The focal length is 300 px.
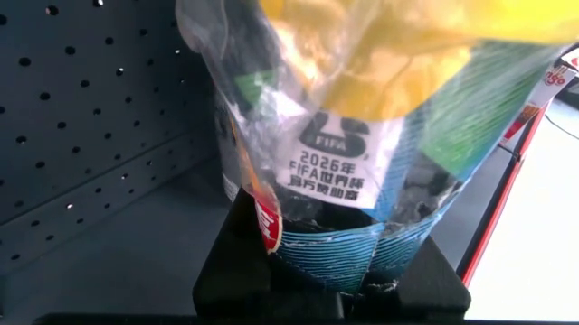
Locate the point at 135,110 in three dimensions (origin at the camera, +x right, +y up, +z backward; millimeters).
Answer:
(-131, 48, -250)

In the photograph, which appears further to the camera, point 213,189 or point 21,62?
point 213,189

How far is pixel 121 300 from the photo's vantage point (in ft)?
0.792

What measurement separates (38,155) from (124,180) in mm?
76

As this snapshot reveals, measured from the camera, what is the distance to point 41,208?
23.5 cm

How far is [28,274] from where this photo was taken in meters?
0.240

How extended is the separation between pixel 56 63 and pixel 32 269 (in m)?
0.174

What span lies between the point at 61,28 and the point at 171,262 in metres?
0.198

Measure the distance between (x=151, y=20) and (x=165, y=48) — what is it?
0.024 metres

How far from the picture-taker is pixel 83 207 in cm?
26.3

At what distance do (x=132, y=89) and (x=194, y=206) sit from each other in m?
0.132

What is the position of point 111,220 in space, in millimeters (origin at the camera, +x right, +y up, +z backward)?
(-173, -53, -286)

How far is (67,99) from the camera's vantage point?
0.206 m

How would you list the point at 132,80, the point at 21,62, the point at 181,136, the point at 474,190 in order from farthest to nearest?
the point at 474,190
the point at 181,136
the point at 132,80
the point at 21,62

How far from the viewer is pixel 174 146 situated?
0.306 m

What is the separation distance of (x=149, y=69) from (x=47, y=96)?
7.2 cm

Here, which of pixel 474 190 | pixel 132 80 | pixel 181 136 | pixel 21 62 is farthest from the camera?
pixel 474 190

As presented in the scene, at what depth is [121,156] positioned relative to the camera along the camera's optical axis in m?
0.265

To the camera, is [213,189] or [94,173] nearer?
[94,173]

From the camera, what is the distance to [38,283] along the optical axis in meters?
0.238

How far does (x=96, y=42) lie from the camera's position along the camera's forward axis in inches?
7.82

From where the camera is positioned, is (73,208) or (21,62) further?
(73,208)

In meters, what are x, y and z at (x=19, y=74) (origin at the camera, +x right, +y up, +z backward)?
(-0.165, 0.056, -0.178)
